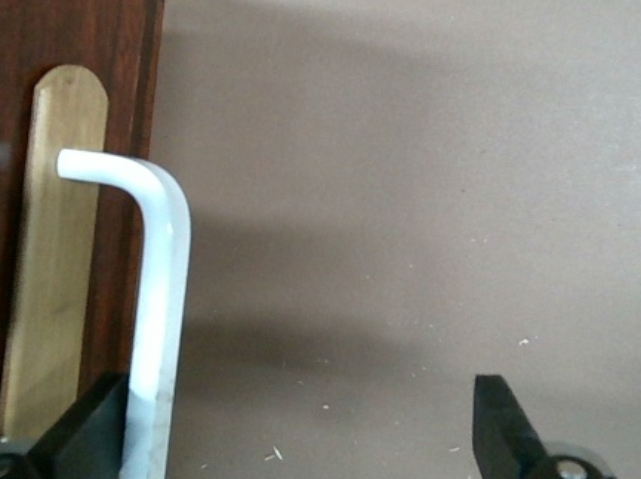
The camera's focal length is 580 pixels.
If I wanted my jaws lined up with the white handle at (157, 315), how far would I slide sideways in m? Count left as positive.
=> 0.034
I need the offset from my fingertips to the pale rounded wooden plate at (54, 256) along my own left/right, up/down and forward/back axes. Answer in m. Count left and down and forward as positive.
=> 0.066, -0.045, -0.008
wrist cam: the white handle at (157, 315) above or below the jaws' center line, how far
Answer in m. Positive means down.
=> -0.033
